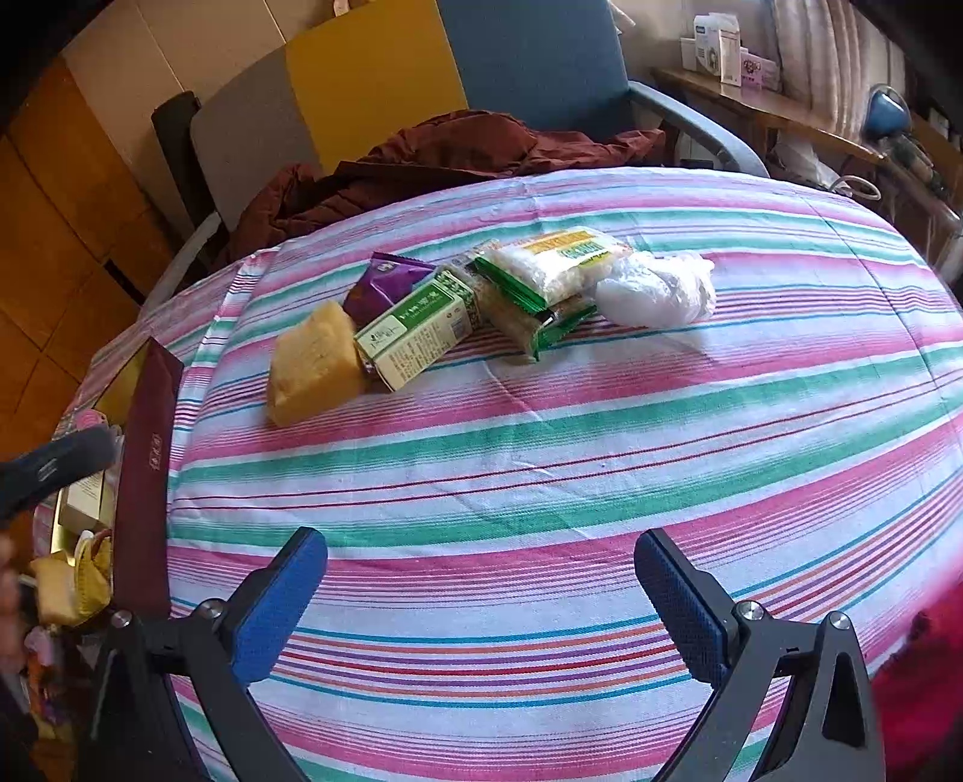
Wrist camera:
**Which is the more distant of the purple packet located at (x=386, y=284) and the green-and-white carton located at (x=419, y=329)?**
the purple packet

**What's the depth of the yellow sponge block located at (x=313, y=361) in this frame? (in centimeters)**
20.2 cm

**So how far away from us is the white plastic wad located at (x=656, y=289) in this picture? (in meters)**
0.171 m

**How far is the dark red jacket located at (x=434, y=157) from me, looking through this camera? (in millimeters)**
386 mm

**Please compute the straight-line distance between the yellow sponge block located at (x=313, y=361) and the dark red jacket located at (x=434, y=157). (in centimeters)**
35.8 cm

